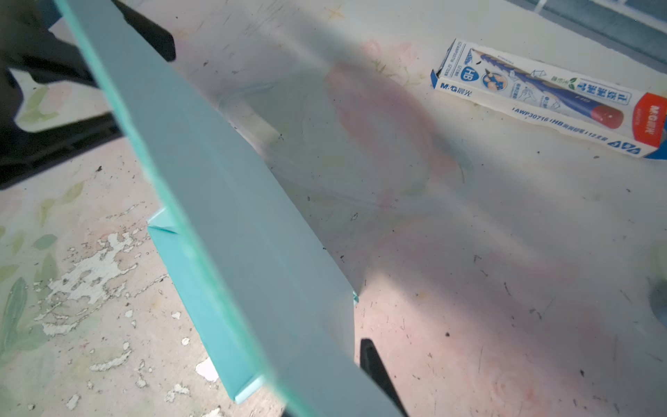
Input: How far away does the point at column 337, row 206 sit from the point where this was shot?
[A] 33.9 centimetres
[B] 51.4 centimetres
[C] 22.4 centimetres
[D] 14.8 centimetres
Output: C
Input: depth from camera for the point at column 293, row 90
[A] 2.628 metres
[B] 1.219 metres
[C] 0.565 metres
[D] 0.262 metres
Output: D
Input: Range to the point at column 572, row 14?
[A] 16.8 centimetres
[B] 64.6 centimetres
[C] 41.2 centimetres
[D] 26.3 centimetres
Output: D
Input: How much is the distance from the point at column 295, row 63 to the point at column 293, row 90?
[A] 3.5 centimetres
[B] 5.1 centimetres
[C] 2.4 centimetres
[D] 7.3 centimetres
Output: A
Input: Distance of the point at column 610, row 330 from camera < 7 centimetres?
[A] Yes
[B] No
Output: B
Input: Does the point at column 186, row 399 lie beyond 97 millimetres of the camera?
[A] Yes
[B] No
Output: A
